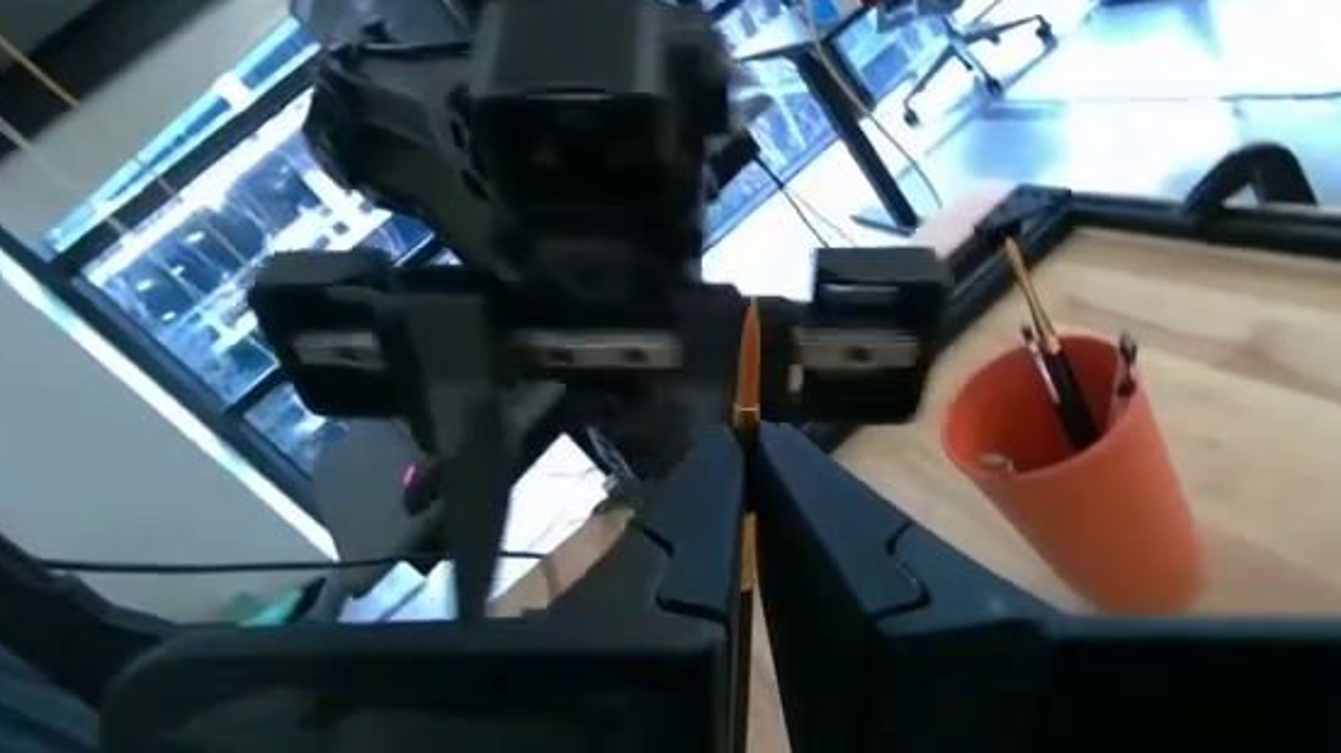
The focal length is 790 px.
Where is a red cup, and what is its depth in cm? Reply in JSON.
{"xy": [1077, 474], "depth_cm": 30.3}
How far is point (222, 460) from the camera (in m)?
3.209
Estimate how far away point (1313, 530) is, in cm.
34.6
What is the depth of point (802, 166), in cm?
335.4
